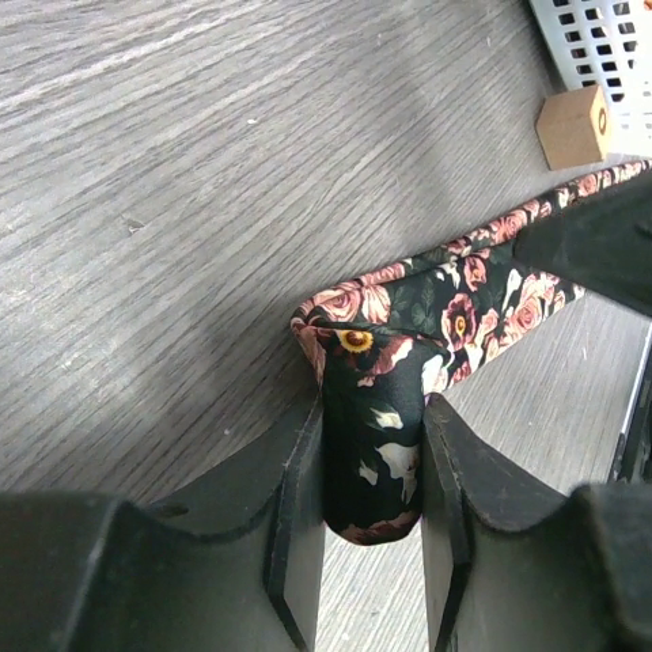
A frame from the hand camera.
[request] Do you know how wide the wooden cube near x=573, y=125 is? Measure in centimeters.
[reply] 3.7 centimeters
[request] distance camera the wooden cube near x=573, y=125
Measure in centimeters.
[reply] 30.2 centimeters
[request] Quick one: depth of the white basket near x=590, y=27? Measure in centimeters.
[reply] 28.9 centimeters
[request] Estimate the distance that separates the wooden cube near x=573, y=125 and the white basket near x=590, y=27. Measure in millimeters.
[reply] 46 millimeters
